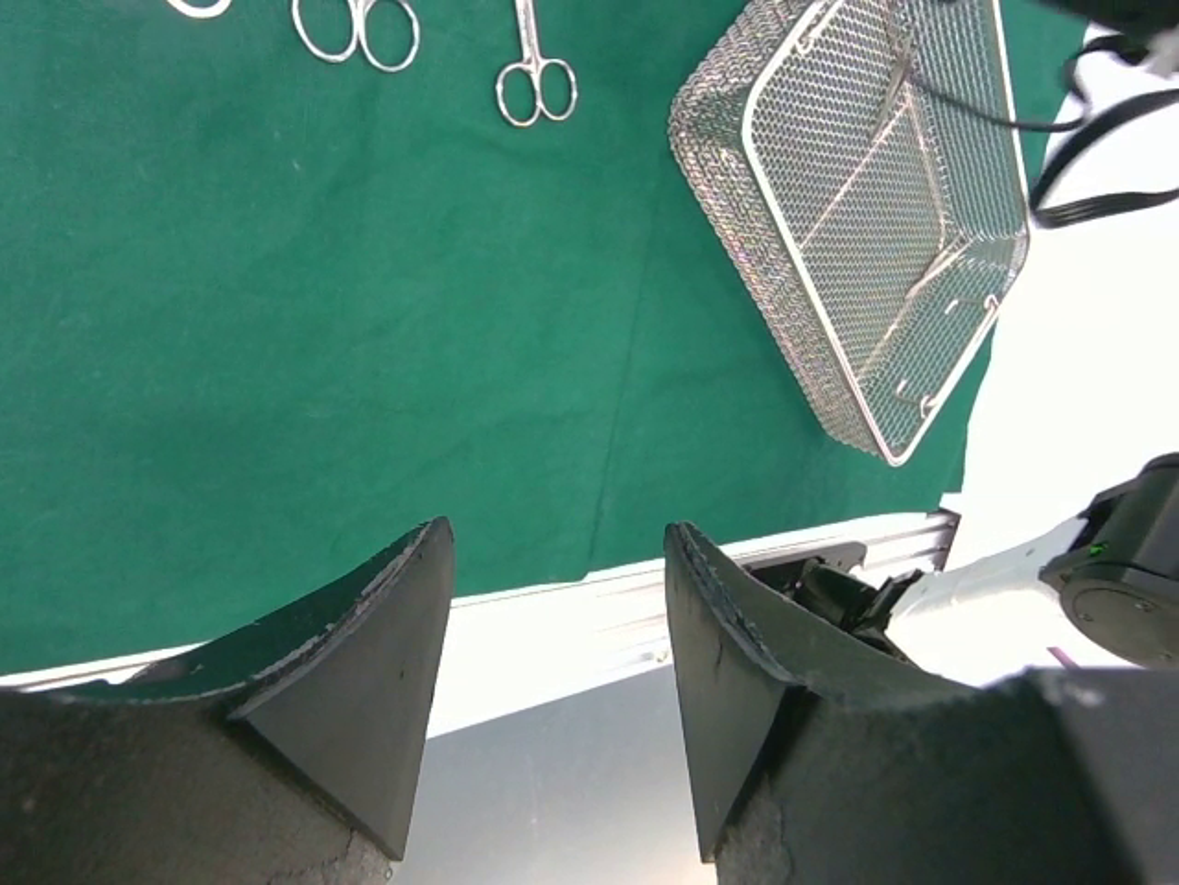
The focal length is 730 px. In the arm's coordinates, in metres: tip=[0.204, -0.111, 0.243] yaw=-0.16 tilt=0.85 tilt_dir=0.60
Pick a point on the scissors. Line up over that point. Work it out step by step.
Scissors: pixel (535, 63)
Going straight down, the gripper lands at: (250, 350)
Offset right in the picture ≈ 0.150 m
Offset up in the picture ≈ 0.126 m
Picture right, in the arm's axes = (cos(yaw), sin(yaw)) = (cos(-0.16), sin(-0.16)) = (0.987, -0.159)
Picture up, in the arm's axes = (-sin(yaw), cos(yaw)) = (0.159, 0.987)
Move = offset right × picture right + offset up × picture up = 0.150 × (0.987, -0.159) + 0.126 × (0.159, 0.987) = (0.168, 0.101) m
Target = tip + move = (0.204, -0.111) + (0.168, 0.101) = (0.372, -0.010) m
Length of the move = √(0.168² + 0.101²) = 0.196 m
Lined up before the move (within 0.02 m)? 0.196 ≥ 0.02, so no
